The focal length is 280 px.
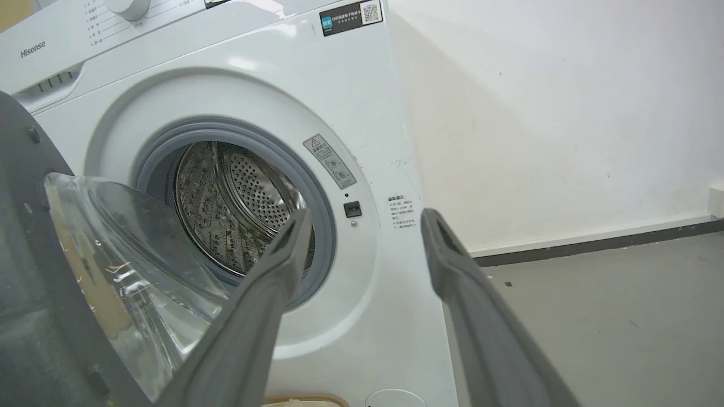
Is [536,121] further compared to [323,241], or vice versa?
[536,121]

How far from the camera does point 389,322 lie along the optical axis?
433mm

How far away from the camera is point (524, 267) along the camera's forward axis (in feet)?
2.94

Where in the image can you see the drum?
(237,210)

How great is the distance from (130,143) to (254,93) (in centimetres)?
21.8

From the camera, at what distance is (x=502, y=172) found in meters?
0.79

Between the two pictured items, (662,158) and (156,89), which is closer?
(156,89)

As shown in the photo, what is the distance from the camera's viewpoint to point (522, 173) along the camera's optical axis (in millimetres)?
790

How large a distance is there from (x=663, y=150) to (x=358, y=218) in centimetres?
89.5

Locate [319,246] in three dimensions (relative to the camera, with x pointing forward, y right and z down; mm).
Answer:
(418, -60, 66)

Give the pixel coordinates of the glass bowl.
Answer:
(130, 243)

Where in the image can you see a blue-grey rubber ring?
[323,225]

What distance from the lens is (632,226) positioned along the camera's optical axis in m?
0.80

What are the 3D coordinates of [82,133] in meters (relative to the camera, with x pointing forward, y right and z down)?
(0.388, -0.405, -0.102)

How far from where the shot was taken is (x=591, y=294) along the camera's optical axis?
2.406ft

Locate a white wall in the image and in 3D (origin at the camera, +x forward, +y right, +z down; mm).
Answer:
[566, 113], at (705, 537, -232)

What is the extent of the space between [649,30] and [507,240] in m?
0.63

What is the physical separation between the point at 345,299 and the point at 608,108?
809mm

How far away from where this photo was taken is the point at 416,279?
39.7 cm

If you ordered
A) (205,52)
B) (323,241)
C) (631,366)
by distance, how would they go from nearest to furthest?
(205,52)
(323,241)
(631,366)

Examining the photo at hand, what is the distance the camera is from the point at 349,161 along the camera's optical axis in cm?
36.6
